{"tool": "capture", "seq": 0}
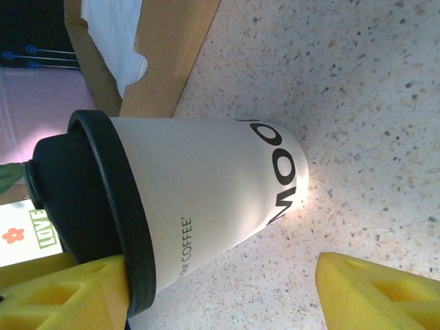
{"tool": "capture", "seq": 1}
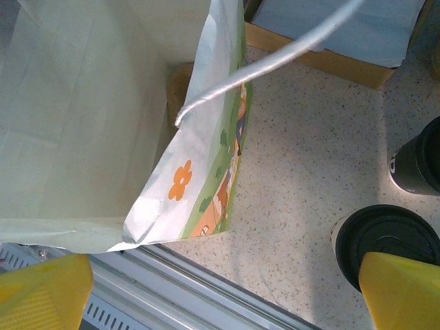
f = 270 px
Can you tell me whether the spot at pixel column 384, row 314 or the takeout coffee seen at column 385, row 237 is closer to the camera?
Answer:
Going with the spot at pixel column 384, row 314.
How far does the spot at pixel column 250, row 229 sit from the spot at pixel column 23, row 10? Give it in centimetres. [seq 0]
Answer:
It's about 59.5 cm.
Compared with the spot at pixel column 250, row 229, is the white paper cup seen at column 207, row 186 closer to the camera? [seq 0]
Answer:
Yes
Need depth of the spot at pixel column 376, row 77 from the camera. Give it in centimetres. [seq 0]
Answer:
It's about 11.9 cm away.
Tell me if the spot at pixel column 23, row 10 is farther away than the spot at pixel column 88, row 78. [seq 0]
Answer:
Yes
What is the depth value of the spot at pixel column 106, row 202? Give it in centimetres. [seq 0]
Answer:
Approximately 8.6 cm.
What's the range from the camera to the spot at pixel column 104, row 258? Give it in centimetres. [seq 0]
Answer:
It's about 8.7 cm away.
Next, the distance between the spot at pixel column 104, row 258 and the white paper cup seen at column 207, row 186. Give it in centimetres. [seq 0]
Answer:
I'd say 4.2 cm.
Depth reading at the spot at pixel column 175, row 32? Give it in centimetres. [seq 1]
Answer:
Roughly 29.0 cm from the viewpoint.
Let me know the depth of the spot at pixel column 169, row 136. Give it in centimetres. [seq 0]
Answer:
Depth: 10.2 cm.
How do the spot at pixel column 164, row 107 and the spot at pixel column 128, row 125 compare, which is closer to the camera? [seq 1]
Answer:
I'd say the spot at pixel column 128, row 125.
